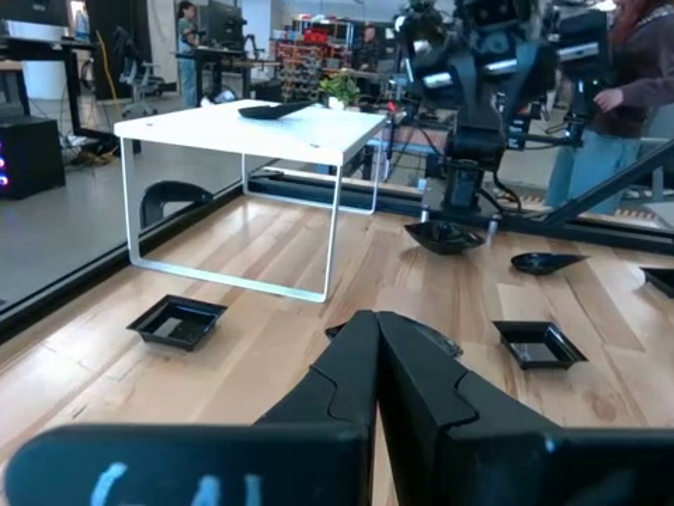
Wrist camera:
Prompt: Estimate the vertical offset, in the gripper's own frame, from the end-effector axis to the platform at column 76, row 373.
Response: down 14.4 cm

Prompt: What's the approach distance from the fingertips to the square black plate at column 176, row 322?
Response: approximately 26.5 cm

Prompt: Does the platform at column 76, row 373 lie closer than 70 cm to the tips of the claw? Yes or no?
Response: yes

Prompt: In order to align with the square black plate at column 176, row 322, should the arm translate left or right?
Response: left

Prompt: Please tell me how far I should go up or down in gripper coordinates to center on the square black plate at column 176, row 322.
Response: down 13.9 cm

